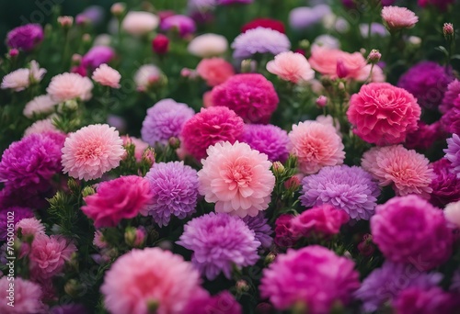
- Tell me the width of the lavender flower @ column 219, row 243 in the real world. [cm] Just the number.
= 6.0
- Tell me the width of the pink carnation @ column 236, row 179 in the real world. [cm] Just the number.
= 5.9
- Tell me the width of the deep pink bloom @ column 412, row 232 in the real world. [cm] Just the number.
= 6.2
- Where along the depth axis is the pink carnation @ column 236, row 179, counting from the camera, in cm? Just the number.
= 55.4
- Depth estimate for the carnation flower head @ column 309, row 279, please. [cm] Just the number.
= 46.0
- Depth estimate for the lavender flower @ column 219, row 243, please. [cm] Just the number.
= 52.3
